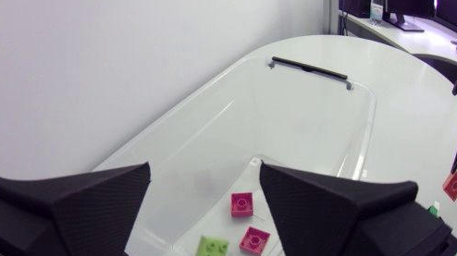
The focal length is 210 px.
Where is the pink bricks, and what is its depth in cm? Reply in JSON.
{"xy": [241, 205], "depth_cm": 28.7}
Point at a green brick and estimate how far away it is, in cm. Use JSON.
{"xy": [213, 249], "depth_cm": 23.1}
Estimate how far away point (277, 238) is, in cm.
24.4
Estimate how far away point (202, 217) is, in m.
0.30
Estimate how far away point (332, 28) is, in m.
0.76
